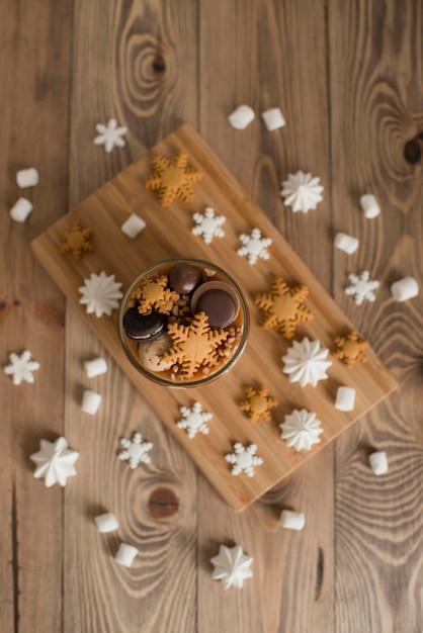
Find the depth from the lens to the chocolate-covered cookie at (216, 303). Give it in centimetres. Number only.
69.6
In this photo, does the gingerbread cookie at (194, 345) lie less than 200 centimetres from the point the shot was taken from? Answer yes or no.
Yes.
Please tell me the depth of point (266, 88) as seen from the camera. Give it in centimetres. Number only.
85.4
